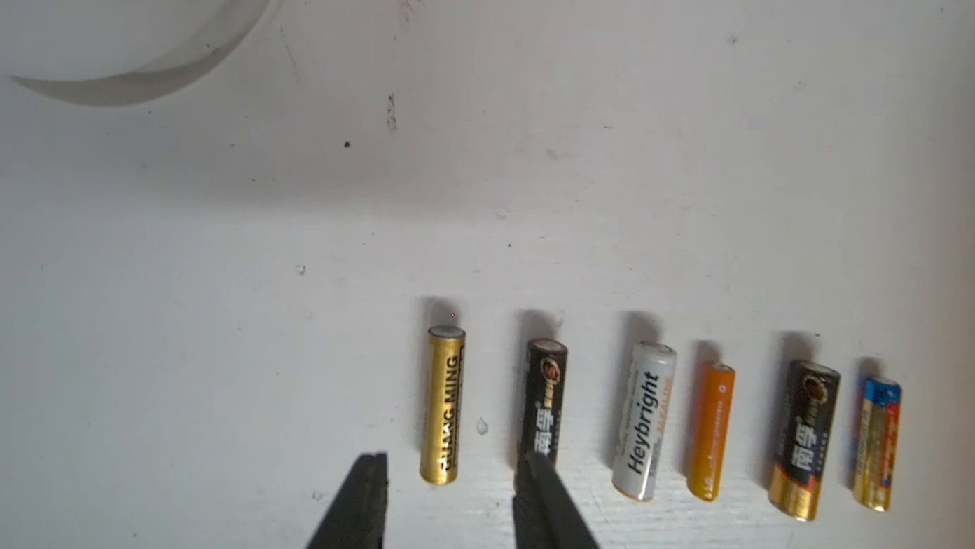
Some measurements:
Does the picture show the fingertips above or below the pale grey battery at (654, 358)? below
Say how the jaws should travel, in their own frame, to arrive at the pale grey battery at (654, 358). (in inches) 2.7 inches to the right, then 1.1 inches down, then 2.3 inches forward
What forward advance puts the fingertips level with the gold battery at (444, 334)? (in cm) 6.3 centimetres
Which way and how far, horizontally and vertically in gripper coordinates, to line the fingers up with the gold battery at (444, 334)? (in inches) 0.2 inches to the left, then 0.8 inches down
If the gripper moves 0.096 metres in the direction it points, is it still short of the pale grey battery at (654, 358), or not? no
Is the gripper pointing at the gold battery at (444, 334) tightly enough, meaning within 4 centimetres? yes
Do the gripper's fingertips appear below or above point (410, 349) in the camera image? below
